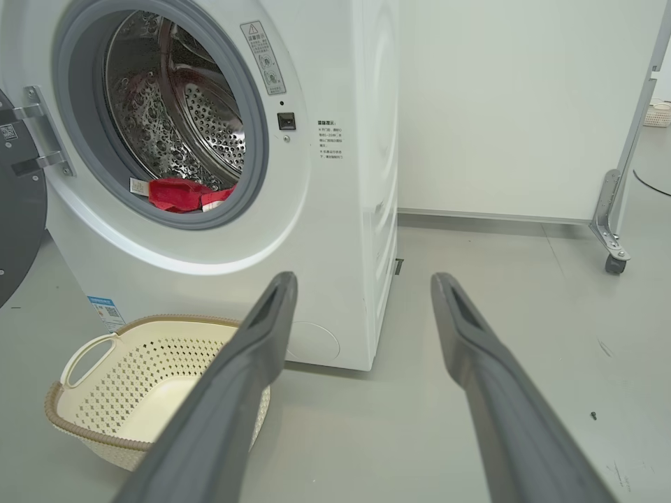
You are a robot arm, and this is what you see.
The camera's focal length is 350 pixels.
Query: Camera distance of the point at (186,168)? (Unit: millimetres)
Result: Depth: 867 mm.
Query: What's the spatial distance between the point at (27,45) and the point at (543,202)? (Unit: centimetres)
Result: It comes to 117.3 cm.
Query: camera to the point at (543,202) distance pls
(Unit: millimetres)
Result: Depth: 998 mm.
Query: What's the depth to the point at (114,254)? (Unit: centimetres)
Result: The depth is 63.0 cm.
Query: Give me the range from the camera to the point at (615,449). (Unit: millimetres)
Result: That's 488 mm.
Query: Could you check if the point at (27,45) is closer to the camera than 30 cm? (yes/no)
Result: No.
